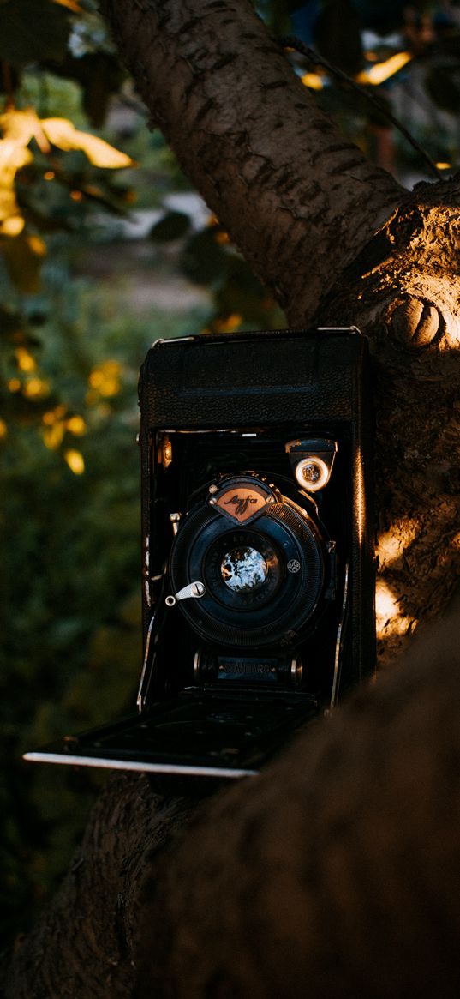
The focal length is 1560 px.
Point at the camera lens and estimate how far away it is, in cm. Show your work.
Location: (249, 565)
Edges: (235, 478), (261, 647)
Size in pixels = √((261 − 235)² + (647 − 478)²) = 171 px
Physical size ≈ 6.7 cm
Distance from the camera = focal length × physical size ÷ size in pixels = 1560 × 6.7 ÷ 171 = 61.1 cm
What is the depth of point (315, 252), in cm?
66.4
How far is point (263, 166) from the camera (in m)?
0.670
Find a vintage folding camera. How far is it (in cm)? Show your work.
Location: (247, 551)
Edges: (204, 775), (288, 332)
Size in pixels = √((288 − 204)² + (775 − 332)²) = 451 px
Physical size ≈ 17.7 cm
Distance from the camera = focal length × physical size ÷ size in pixels = 1560 × 17.7 ÷ 451 = 61.2 cm
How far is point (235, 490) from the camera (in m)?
0.615
